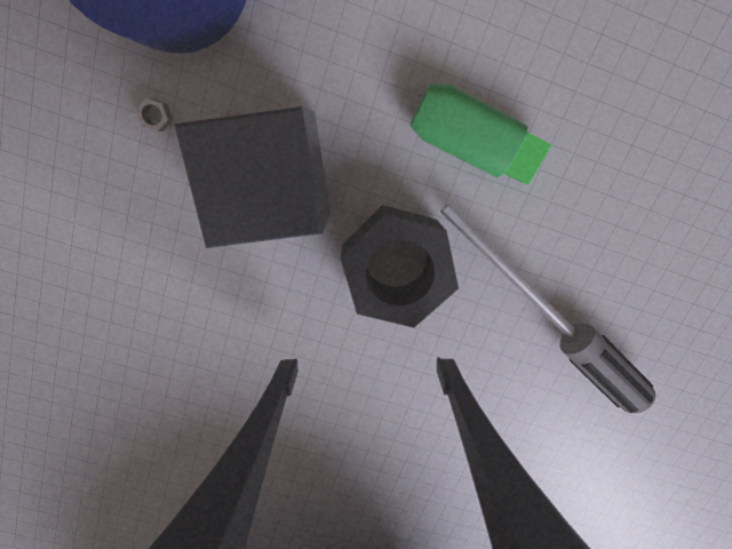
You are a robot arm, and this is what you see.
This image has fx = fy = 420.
<question>Depth of the block seen at [255, 176] from the viewer? In centimetres, please. Return JSON.</question>
<answer>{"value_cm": 12.3}</answer>
<question>Is the plug seen at [478, 134] nearer to the point the photo was taken from than the screwdriver seen at [574, 339]? Return JSON.</question>
<answer>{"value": true}</answer>
<question>Find the real distance, not the image one, between the plug seen at [478, 134] and the nut seen at [412, 294]. In centimetres, please. Return JSON.</question>
<answer>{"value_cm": 6.2}</answer>
<question>Calculate the distance from the block seen at [255, 176] to pixel [353, 118]. In centimetres, please. Return JSON.</question>
<answer>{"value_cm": 5.0}</answer>
<question>From the screwdriver seen at [574, 339], how far is pixel [50, 462]? In centimetres, please. Return JSON.</question>
<answer>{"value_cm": 24.4}</answer>
